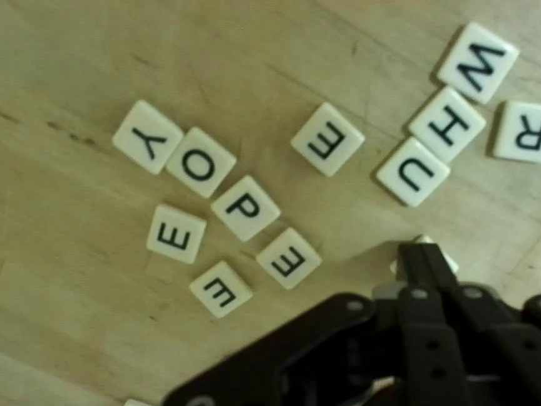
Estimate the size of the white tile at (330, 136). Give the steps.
Actual size ≈ 1.9 cm
Opposite edges: (308, 160), (346, 120)
Size in the image = sqrt((346 - 308)^2 + (160 - 120)^2) = 55 px
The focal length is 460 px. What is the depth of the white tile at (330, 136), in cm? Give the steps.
Distance = focal length * actual size / size in the image = 460 * 1.9 / 55 = 15.9 cm
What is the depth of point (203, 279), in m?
0.178
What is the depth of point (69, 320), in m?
0.193
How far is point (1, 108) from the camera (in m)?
0.160
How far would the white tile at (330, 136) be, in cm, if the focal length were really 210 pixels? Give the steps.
Distance = focal length * actual size / size in the image = 210 * 1.9 / 55 = 7.3 cm
